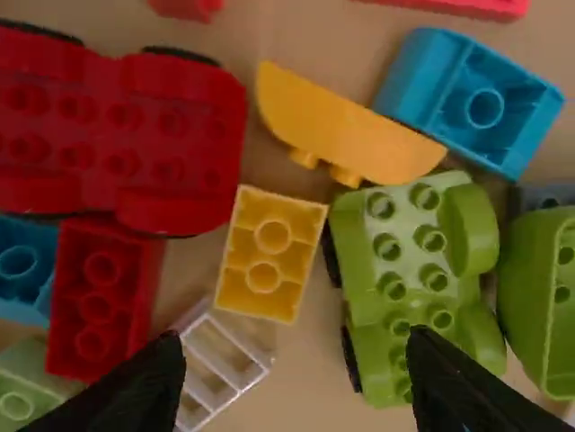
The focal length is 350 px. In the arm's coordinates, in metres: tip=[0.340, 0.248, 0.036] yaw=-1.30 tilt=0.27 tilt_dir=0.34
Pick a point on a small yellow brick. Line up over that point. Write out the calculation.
Small yellow brick: at (271, 254)
Where the gripper would land: (298, 294)
Error right in the picture ≈ -0.009 m
Error up in the picture ≈ 0.015 m
Picture right, in the arm's axes = (cos(yaw), sin(yaw)) = (cos(-1.30), sin(-1.30)) = (0.267, -0.964)
Picture up, in the arm's axes = (-sin(yaw), cos(yaw)) = (0.964, 0.267)
Move = error right × picture right + error up × picture up = -0.009 × (0.267, -0.964) + 0.015 × (0.964, 0.267) = (0.012, 0.013) m
New position = tip + move = (0.340, 0.248) + (0.012, 0.013) = (0.352, 0.261) m
Length of the move = √(0.012² + 0.013²) = 0.018 m
Lined up before the move (within 0.02 m)? 0.018 < 0.02, so yes
